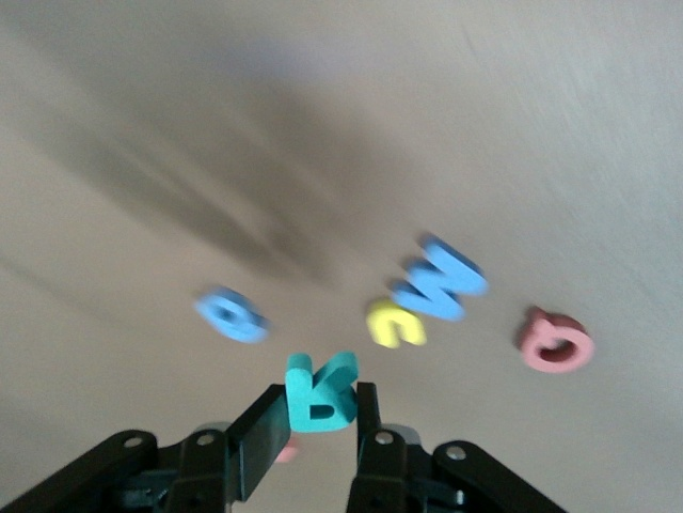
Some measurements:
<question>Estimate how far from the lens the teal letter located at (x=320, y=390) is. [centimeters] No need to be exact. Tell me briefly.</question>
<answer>15 cm from the camera.</answer>
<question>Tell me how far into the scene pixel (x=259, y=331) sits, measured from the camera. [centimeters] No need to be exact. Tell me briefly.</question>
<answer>It's about 23 cm away.</answer>
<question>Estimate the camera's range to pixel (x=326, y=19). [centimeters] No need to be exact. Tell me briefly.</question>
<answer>Close to 14 cm.</answer>
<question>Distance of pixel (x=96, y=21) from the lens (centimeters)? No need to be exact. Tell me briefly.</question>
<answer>About 15 cm from the camera.</answer>
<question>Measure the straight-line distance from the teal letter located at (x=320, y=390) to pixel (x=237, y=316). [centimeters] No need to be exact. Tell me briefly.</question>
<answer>approx 9 cm</answer>
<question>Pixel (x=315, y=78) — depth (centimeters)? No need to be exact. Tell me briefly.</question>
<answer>Approximately 15 cm.</answer>
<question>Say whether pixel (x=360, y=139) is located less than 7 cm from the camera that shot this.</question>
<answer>no</answer>
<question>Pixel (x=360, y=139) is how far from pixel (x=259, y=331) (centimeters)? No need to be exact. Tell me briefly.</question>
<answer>My estimate is 12 cm.</answer>
